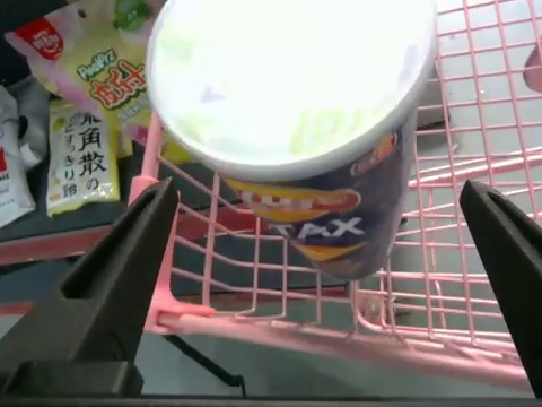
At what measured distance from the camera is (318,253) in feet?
0.570

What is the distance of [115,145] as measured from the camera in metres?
0.517

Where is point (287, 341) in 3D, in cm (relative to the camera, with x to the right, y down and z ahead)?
(0.7, 5.8, 15.6)

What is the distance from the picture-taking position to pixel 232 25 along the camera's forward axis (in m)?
0.084

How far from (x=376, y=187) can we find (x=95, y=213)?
490 millimetres

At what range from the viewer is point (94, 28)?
0.340 meters

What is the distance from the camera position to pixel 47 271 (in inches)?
42.50

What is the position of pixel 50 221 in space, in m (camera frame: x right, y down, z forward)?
(-0.320, 0.025, 0.549)

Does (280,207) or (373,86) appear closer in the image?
(373,86)

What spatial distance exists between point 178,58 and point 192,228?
0.396 metres

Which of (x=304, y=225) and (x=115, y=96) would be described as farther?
(x=115, y=96)

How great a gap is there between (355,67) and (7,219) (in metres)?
0.654

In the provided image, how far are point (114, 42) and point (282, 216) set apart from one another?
29.9cm

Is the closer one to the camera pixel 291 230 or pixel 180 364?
pixel 291 230

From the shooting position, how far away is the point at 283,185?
84 mm

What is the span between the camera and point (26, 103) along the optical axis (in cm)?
61.0

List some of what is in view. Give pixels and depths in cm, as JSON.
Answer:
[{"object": "tilted chip can", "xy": [290, 91], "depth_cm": 7.6}]

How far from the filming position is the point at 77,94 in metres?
0.386
